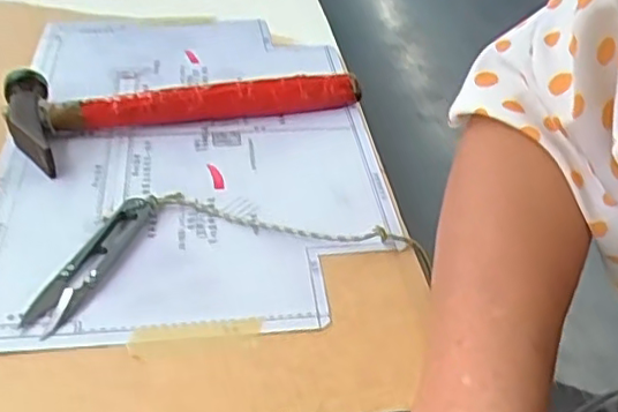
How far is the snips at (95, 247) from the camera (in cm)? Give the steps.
Opposite edges: (146, 196), (30, 327)
True size parallel to the image plane: about 9.6 cm
Size in pixels = sqrt((146 - 30)^2 + (327 - 196)^2) = 175 px
Focal length: about 710 px
Distance from the camera = focal length * true size / size in pixels = 710 * 9.6 / 175 = 38.9 cm
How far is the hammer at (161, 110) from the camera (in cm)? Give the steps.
Opposite edges: (3, 90), (361, 94)
True size parallel to the image plane: about 26.2 cm
Size in pixels = sqrt((361 - 3)^2 + (94 - 90)^2) = 358 px
Distance from the camera = focal length * true size / size in pixels = 710 * 26.2 / 358 = 52.0 cm
